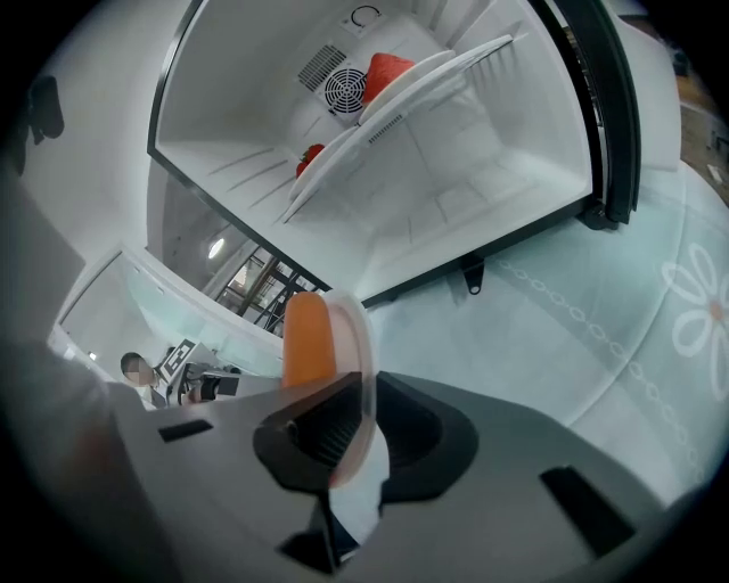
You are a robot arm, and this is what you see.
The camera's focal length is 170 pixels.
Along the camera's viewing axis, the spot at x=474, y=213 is 173 mm out.
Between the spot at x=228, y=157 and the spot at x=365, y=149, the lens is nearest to the spot at x=228, y=157.
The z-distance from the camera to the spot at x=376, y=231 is 337 mm.
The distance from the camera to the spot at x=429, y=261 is 196 mm.
